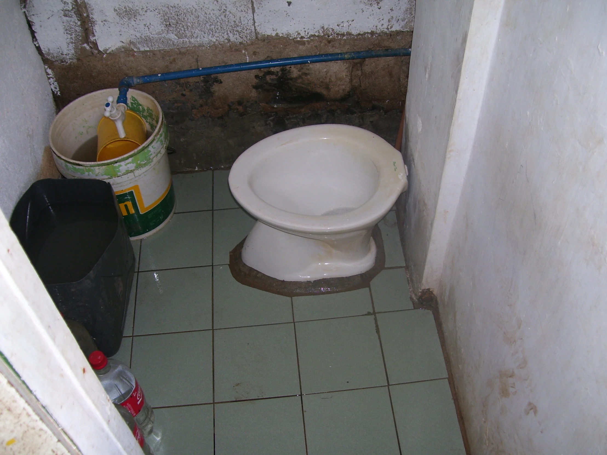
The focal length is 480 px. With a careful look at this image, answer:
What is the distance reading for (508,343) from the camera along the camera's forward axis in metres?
1.04

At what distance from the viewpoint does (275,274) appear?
180 centimetres

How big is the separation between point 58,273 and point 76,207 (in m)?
0.29

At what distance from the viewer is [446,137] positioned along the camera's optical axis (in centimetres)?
121

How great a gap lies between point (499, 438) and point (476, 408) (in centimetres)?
17

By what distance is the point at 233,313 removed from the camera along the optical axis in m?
1.73

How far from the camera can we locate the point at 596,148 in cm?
68

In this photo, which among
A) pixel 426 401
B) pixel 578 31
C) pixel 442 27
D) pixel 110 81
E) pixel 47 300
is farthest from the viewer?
pixel 110 81

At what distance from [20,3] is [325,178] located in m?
1.21

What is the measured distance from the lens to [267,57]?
6.16 ft

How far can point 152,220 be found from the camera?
6.35 feet

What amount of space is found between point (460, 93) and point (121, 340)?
52.3 inches

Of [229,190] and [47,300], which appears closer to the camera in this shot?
[47,300]

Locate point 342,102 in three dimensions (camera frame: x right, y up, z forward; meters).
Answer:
(0.17, 0.53, 2.05)

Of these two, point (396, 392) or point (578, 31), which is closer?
point (578, 31)

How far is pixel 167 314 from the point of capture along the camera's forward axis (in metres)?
1.74

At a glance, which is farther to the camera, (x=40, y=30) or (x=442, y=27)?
(x=40, y=30)

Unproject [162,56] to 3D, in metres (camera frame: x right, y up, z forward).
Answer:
(-0.54, 0.65, 1.85)

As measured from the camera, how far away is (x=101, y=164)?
1.62 meters

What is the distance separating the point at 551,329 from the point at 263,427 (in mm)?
935

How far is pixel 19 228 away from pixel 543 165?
146cm

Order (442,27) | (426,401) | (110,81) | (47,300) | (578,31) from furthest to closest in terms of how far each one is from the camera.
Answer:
(110,81), (426,401), (442,27), (578,31), (47,300)

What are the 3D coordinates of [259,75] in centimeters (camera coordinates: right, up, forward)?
(-17, 61, 193)
